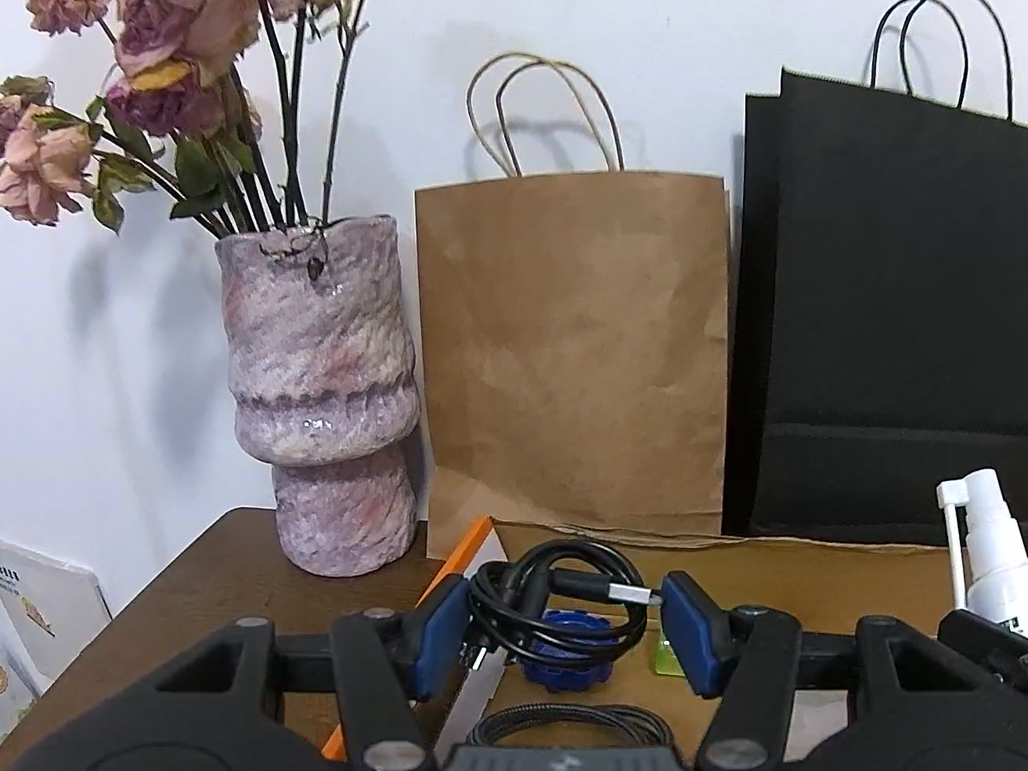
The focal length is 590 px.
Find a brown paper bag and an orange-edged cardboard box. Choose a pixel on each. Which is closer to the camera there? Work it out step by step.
Brown paper bag: at (571, 356), depth: about 35.9 cm
Orange-edged cardboard box: at (460, 554), depth: about 29.2 cm
Depths: 29.2 < 35.9
Answer: orange-edged cardboard box
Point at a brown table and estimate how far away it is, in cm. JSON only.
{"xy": [178, 600], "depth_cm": 34.6}
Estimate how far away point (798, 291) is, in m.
0.289
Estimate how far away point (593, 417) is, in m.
0.365
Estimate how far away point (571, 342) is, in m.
0.357
